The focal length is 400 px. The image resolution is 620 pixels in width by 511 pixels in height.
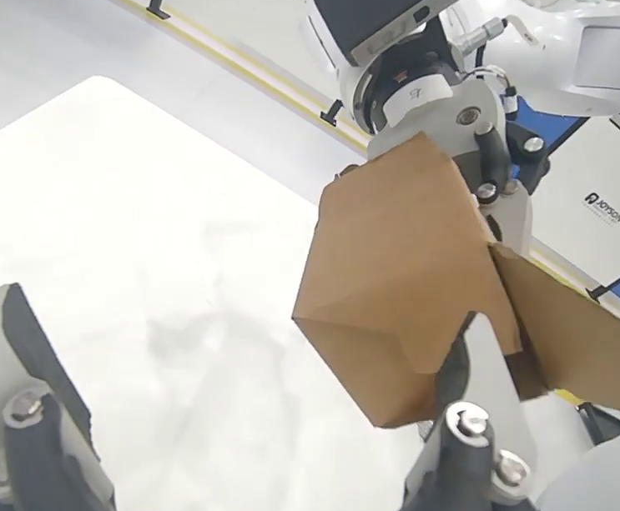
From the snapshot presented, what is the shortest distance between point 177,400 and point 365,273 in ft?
0.800

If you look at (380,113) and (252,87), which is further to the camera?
(252,87)

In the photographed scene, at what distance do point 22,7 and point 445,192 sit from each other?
2.550 metres

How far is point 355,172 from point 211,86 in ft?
8.139

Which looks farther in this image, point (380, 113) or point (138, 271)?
point (138, 271)

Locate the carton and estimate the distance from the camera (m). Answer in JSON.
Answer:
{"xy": [396, 281], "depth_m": 0.150}

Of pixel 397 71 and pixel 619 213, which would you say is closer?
pixel 397 71

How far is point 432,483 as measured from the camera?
0.236 ft

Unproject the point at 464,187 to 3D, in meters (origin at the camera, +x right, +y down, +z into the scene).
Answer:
(0.062, -0.027, 0.173)

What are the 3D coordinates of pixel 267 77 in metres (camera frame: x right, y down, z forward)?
(-0.310, -1.279, 2.974)

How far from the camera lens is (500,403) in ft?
0.310

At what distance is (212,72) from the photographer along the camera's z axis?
101.60 inches

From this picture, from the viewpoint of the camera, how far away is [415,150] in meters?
0.220

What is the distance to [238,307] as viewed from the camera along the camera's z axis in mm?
450

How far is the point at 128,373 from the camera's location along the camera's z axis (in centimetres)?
31.5

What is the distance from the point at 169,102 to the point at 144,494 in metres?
2.079

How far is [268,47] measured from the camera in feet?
9.451

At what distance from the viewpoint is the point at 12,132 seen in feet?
1.375
